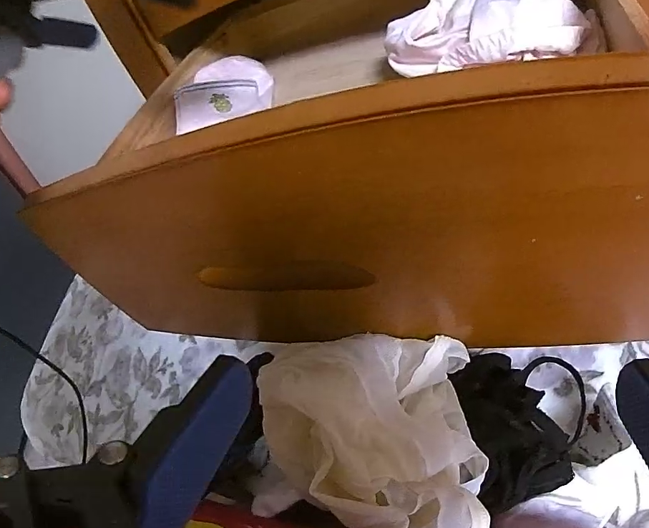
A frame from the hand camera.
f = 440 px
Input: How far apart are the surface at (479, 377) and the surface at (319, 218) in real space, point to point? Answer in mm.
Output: about 153 mm
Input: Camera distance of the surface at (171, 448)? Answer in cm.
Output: about 7.9 cm
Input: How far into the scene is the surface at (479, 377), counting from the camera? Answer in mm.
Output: about 245 mm
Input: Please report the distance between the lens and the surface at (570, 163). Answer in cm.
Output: about 10.6 cm
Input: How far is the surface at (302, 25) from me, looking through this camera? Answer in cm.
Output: about 40.0 cm
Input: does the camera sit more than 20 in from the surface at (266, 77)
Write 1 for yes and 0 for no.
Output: 0
